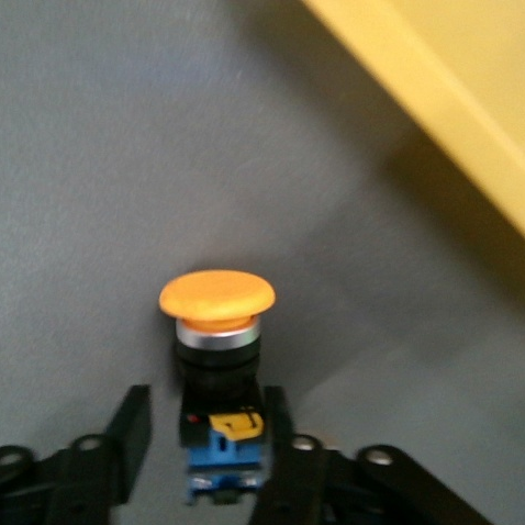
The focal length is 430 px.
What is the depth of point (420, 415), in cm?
18.6
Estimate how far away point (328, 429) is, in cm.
18.5
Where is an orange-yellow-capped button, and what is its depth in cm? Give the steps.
Position in the image: (215, 301)
Edges: (159, 301), (274, 301)
Apparent size = 274 − 159 = 115 px
Physical size ≈ 3.9 cm
Depth = focal length × physical size / apparent size = 430 × 3.9 / 115 = 14.6 cm
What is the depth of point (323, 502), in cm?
10.0
